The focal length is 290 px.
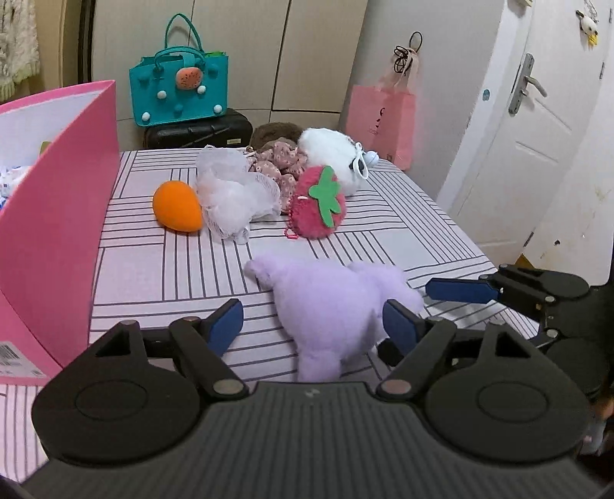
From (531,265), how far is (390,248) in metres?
1.60

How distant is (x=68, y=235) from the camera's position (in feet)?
0.42

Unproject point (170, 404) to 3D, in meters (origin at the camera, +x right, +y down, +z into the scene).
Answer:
(-0.030, 0.036, 0.049)

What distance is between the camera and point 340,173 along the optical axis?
11.41 inches

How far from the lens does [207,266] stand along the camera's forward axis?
0.684 feet

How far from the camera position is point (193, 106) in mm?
752

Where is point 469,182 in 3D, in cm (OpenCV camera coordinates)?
(52.7, -17.9, 82.9)

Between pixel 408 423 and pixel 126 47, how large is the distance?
108.0 centimetres

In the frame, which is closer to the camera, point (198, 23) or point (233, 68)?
point (198, 23)

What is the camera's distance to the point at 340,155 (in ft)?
0.96

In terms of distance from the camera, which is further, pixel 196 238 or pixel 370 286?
pixel 196 238

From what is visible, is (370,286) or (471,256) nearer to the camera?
(370,286)

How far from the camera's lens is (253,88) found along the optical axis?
3.211ft

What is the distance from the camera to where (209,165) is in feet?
0.73

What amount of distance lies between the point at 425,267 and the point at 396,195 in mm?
135

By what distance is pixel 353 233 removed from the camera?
0.920ft

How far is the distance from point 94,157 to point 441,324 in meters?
0.26

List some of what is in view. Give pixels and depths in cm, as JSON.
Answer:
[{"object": "table", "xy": [161, 276], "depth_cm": 19.0}, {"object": "teal handbag", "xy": [180, 88], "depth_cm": 67.7}, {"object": "pink strawberry plush", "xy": [319, 204], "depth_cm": 24.4}, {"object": "purple plush toy", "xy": [330, 303], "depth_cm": 14.8}, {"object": "orange sponge", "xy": [177, 207], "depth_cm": 21.5}, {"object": "floral cloth", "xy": [280, 169], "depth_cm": 29.5}]
